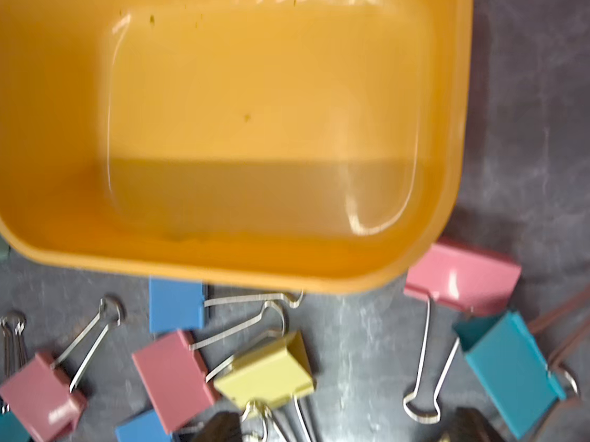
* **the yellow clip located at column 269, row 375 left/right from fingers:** 4.3 cm to the left
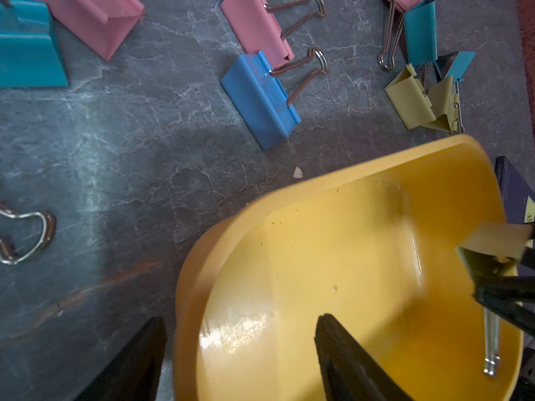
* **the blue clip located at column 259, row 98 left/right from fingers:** 1.1 cm to the right
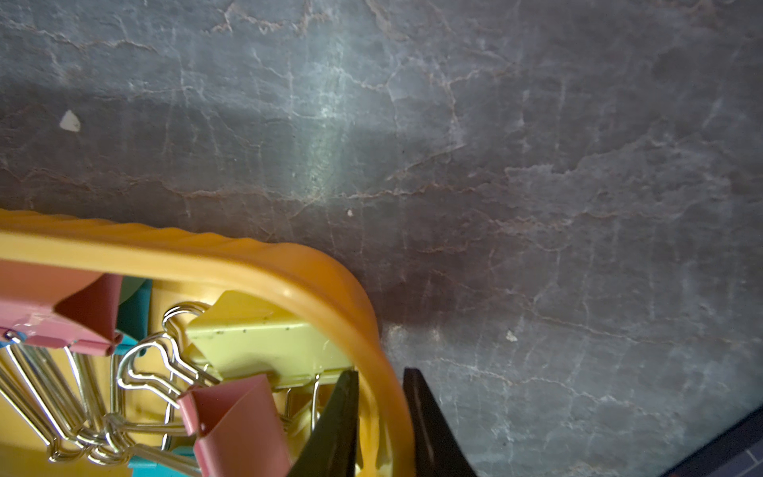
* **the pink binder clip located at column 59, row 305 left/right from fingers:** 11.4 cm to the left
